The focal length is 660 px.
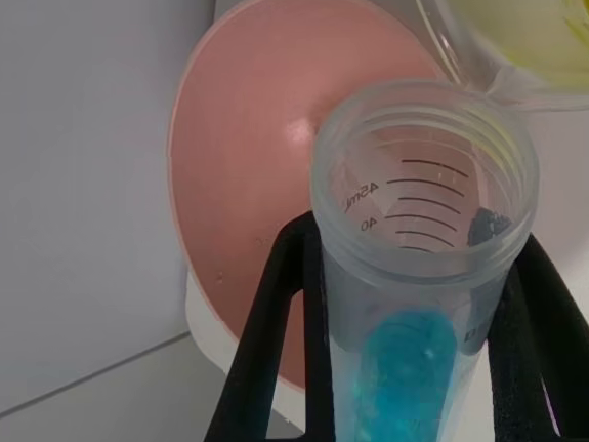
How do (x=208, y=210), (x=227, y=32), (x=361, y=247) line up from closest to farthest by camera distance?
(x=361, y=247) → (x=227, y=32) → (x=208, y=210)

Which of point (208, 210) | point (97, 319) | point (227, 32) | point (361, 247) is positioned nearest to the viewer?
point (361, 247)

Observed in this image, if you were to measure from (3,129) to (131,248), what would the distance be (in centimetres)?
10.6

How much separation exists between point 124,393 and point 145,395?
2.1 centimetres

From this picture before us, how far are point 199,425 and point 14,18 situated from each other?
0.332 metres

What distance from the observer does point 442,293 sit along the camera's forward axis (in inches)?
3.87

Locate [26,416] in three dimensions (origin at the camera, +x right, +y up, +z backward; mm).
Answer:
(-147, -108, -369)

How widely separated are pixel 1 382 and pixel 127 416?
0.109m

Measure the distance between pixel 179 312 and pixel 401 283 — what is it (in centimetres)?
35.2

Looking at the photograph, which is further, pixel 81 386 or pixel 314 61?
pixel 81 386

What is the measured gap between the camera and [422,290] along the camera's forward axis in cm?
9.8

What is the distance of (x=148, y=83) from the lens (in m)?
0.341

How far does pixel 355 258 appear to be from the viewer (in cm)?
9.9

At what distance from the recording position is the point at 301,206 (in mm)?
312

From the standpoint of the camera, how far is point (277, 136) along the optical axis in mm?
300

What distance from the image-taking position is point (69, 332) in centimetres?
36.9

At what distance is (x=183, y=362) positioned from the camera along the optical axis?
460mm

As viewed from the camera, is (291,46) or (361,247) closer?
(361,247)

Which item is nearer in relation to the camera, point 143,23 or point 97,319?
point 143,23

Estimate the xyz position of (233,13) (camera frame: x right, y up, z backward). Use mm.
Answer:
(-21, 72, -238)

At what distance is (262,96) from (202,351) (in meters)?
0.239

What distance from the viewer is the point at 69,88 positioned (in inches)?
12.18

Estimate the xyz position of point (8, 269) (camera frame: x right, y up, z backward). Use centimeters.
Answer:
(-13.5, -2.3, -32.5)
